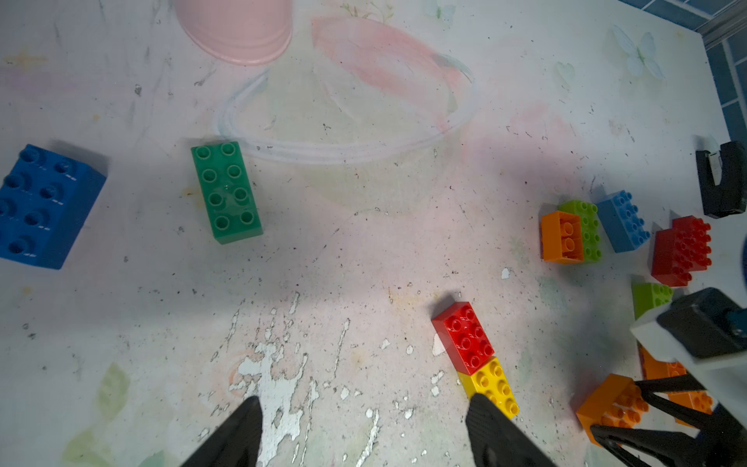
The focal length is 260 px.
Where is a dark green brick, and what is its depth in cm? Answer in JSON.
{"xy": [219, 161], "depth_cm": 18.9}
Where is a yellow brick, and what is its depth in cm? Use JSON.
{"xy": [488, 383], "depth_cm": 21.9}
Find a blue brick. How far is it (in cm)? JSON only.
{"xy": [621, 222], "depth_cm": 30.4}
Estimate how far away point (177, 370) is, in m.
0.179
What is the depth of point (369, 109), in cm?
25.4
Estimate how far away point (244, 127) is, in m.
0.218
